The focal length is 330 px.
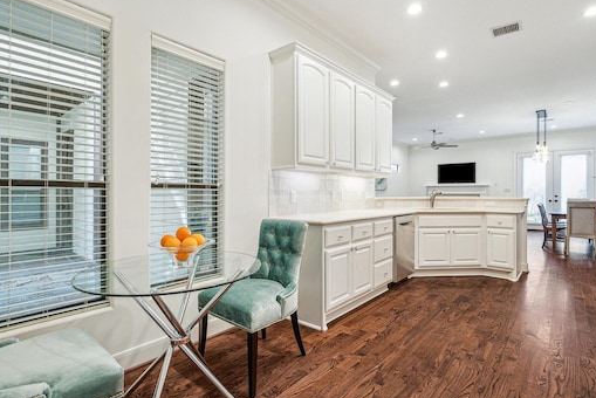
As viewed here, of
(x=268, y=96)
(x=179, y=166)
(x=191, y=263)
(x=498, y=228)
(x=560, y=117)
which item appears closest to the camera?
(x=191, y=263)

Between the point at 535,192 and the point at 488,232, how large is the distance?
6978 millimetres

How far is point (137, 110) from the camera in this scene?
7.39 feet

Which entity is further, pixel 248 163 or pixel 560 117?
pixel 560 117

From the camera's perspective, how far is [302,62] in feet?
10.1

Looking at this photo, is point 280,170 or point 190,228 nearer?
point 190,228

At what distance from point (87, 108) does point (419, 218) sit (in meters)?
3.79

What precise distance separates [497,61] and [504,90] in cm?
152

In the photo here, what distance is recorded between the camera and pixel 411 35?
3.85m

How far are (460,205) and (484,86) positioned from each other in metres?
2.16

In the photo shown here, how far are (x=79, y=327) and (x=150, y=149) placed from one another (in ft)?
3.85

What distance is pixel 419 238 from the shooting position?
4.39 metres

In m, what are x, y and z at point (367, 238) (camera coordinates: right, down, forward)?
(0.69, 0.39, 3.30)

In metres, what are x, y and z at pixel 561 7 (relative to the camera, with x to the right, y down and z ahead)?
(2.56, -1.86, 3.18)

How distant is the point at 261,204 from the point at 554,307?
3.06 m

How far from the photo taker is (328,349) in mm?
2408

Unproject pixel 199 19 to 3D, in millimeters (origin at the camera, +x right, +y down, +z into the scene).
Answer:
(-755, -1389, 2633)

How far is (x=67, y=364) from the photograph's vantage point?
1295mm

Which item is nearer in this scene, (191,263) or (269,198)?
(191,263)

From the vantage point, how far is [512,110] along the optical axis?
7104mm

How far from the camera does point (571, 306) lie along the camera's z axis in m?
3.23

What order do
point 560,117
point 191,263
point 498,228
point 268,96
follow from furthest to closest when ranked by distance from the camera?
1. point 560,117
2. point 498,228
3. point 268,96
4. point 191,263

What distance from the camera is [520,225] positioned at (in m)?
4.38
